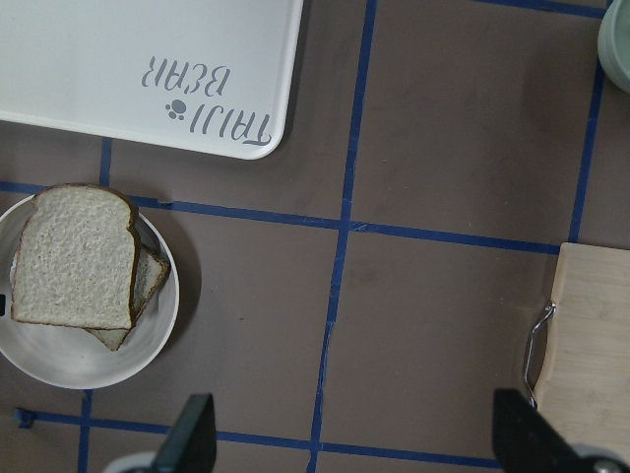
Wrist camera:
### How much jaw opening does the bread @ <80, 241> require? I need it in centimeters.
Roughly 10.8 cm

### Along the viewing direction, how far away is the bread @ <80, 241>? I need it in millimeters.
Roughly 427 mm

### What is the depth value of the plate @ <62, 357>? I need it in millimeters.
Roughly 471 mm

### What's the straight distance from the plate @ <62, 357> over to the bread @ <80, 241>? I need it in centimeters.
Roughly 13.4 cm

